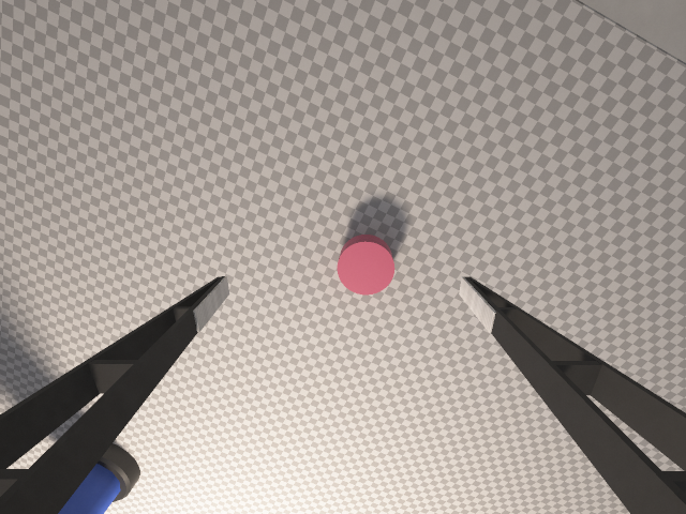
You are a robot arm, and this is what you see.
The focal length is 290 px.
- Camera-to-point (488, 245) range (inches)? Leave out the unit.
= 9.7
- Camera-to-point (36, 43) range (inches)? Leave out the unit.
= 8.7
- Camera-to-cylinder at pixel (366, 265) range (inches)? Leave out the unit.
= 9.3
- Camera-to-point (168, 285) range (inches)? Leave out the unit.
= 11.2
